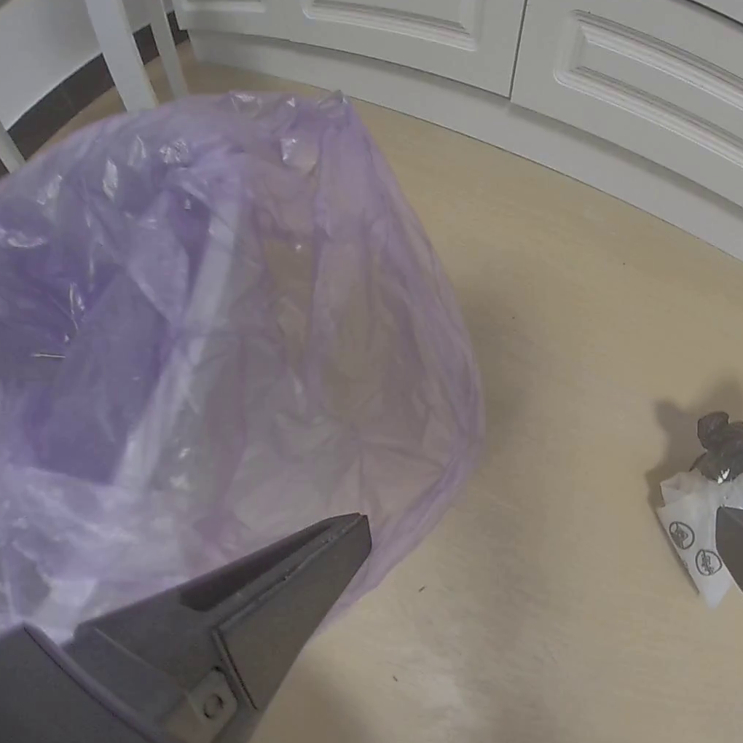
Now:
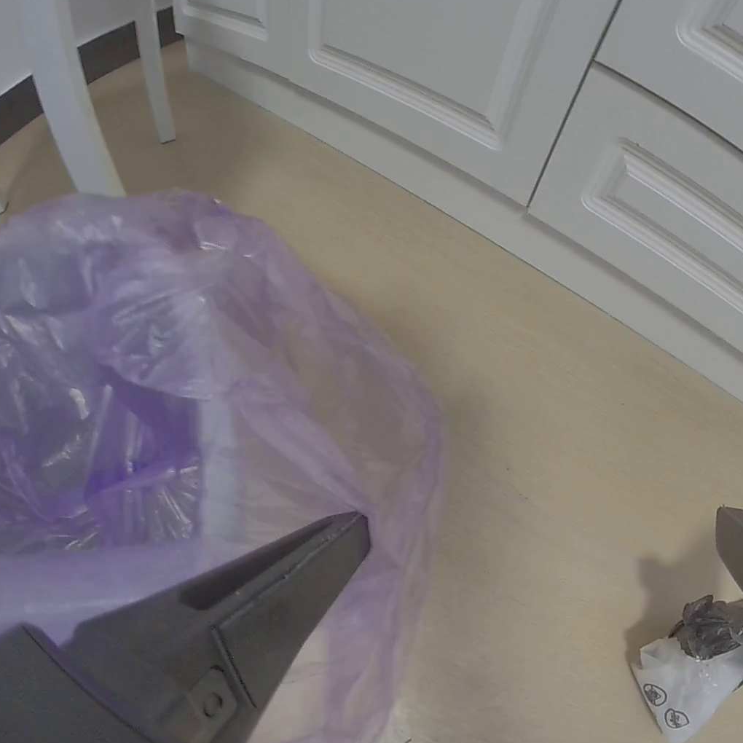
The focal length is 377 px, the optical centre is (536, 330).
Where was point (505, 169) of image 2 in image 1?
[485, 67]
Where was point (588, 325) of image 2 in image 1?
[585, 201]
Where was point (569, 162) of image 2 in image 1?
[537, 45]
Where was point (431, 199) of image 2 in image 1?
[427, 115]
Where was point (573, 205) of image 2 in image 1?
[549, 84]
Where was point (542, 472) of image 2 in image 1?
[547, 320]
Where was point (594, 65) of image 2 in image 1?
out of view
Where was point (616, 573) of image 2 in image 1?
[631, 413]
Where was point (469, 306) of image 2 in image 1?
[469, 192]
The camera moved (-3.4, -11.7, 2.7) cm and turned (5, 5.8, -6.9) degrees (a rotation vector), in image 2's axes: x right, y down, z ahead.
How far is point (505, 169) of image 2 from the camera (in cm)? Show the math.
In image 1: (485, 67)
Lens distortion: too large to triangulate
Estimated depth ≈ 39.4 cm
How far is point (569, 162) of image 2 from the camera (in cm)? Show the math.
In image 1: (537, 45)
Lens distortion: too large to triangulate
Estimated depth ≈ 35.6 cm
